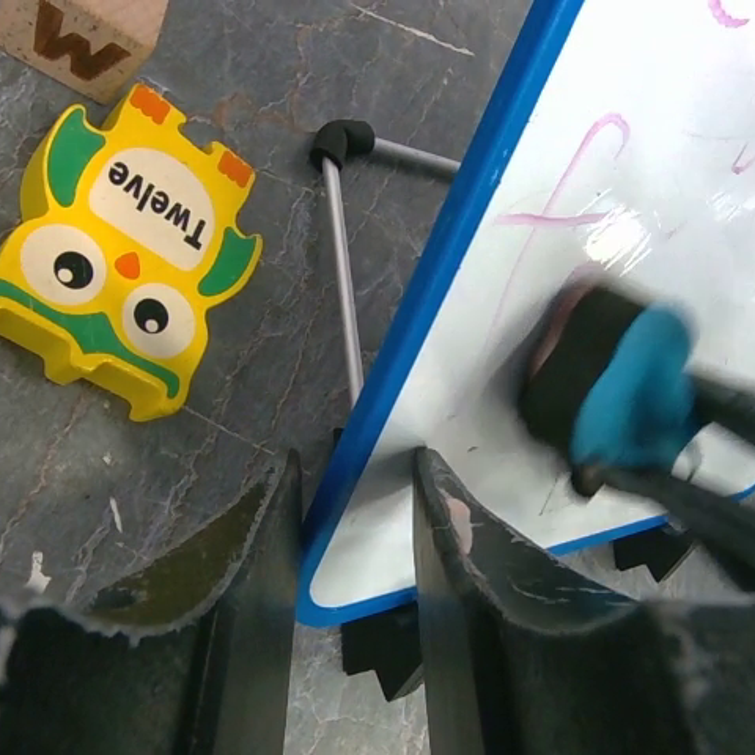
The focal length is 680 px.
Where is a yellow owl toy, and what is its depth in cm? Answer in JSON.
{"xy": [125, 255], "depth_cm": 15.0}
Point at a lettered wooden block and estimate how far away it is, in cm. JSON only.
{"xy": [87, 40], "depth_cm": 14.9}
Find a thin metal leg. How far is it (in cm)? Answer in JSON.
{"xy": [327, 165], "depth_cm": 21.7}
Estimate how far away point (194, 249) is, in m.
0.161
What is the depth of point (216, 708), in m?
0.060
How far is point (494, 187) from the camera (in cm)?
11.2
